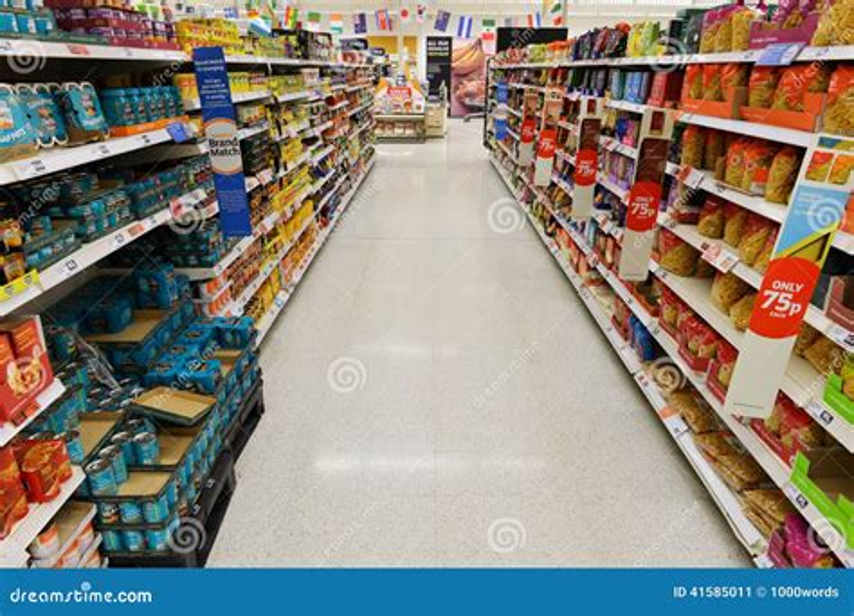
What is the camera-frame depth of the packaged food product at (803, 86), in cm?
196.0
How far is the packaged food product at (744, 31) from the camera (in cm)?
230.7
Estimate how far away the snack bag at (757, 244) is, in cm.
224.8
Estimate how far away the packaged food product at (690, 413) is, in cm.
283.0
